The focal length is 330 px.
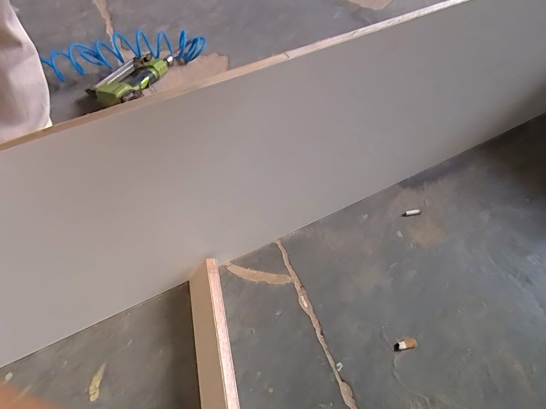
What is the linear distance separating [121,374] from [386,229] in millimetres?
491

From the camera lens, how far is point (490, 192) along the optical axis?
63.6 cm

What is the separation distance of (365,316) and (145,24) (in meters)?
1.12

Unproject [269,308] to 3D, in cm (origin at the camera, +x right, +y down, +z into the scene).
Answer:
(-0.5, 16.9, 53.2)

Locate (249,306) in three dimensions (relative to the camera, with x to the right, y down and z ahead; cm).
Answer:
(-3.9, 16.6, 53.5)

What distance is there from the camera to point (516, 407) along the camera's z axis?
1.402ft

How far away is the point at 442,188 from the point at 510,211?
12.1 centimetres

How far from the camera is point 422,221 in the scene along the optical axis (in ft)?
1.97

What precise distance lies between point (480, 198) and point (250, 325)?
0.49m

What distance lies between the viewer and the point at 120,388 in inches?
18.59

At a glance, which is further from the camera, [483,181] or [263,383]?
[483,181]

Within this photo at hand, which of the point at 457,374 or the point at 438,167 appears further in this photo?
the point at 438,167

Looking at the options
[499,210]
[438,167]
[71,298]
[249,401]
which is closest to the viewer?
[249,401]

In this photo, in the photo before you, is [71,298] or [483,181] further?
[483,181]

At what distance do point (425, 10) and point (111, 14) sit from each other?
1.17 metres

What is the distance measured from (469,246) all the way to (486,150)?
0.832 ft

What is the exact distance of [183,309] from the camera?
0.53 meters

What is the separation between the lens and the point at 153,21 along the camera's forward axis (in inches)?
43.47

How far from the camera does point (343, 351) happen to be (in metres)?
0.48

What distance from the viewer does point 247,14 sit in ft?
3.71

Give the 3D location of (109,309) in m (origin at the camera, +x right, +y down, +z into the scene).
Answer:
(-0.253, 0.163, 0.512)

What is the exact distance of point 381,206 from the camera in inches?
25.03

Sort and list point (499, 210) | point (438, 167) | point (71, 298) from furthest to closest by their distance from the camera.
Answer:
point (438, 167), point (499, 210), point (71, 298)
